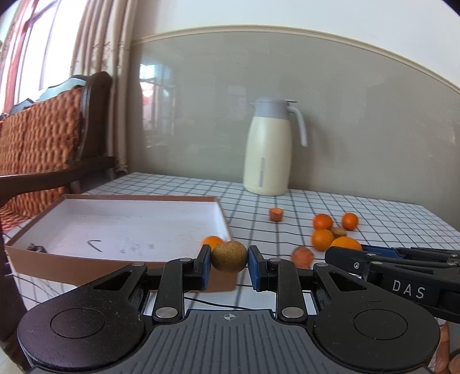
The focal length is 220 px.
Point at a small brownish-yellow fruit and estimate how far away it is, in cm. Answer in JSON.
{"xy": [229, 257], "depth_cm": 13.5}
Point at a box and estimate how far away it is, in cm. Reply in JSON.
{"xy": [90, 236], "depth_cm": 30.7}
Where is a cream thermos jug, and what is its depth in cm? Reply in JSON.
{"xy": [269, 147], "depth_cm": 55.3}
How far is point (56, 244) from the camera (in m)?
0.265
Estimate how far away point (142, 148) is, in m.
0.772
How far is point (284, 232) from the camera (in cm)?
39.3
